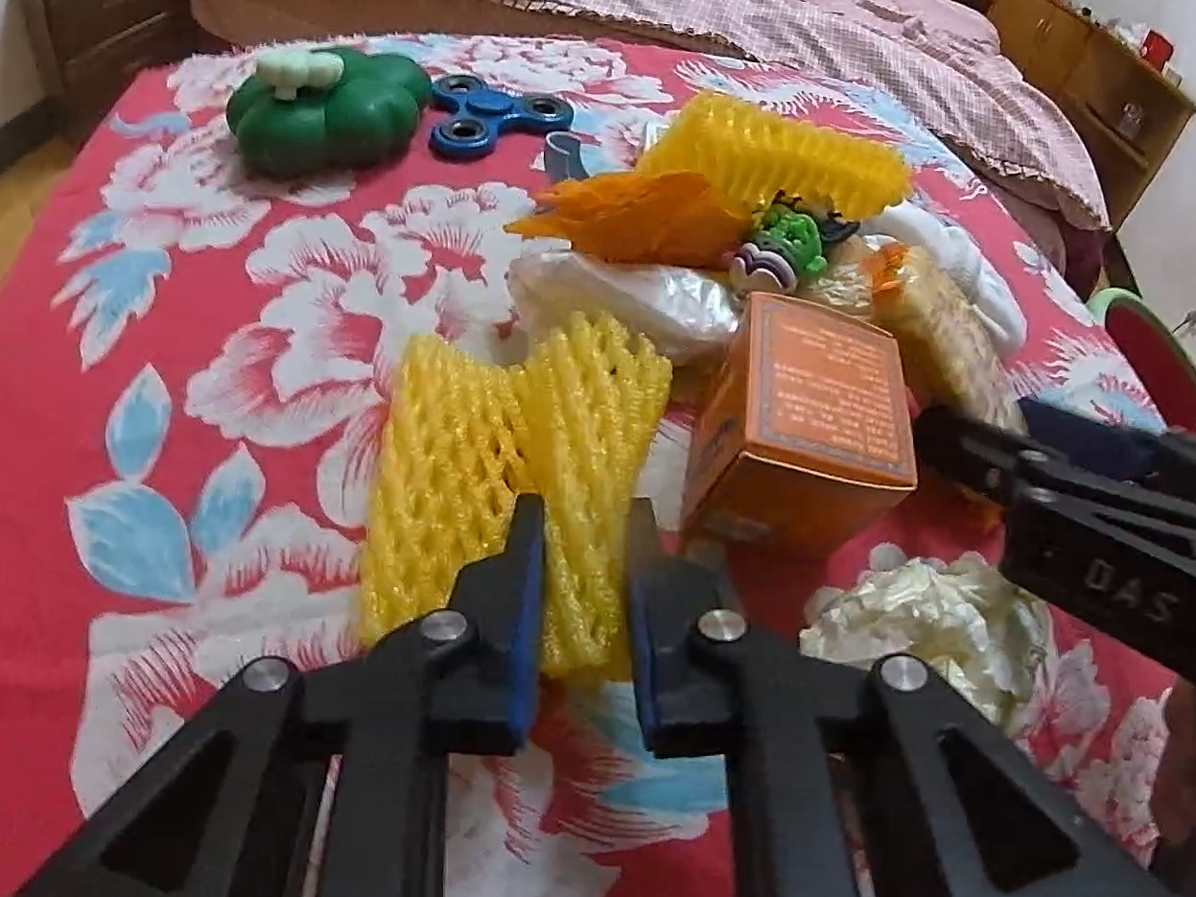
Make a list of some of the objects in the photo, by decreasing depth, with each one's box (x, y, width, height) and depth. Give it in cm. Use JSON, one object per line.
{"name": "blue fidget spinner", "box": [429, 74, 145, 86], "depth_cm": 24.9}
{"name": "green toy figure", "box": [226, 47, 206, 132], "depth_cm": 19.9}
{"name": "crumpled white plastic", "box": [860, 201, 167, 158], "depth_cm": 19.3}
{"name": "clear plastic bag", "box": [796, 234, 78, 86], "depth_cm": 16.8}
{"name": "clear plastic bag", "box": [508, 248, 231, 117], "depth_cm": 16.2}
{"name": "green toy figure", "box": [728, 201, 99, 94], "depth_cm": 15.9}
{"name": "orange plastic wrapper", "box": [506, 171, 246, 99], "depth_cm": 15.6}
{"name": "wrapped bread snack", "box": [861, 243, 164, 191], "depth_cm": 14.5}
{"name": "orange cardboard box", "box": [683, 293, 234, 270], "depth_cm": 11.7}
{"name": "crumpled white plastic", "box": [800, 543, 250, 193], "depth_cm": 8.9}

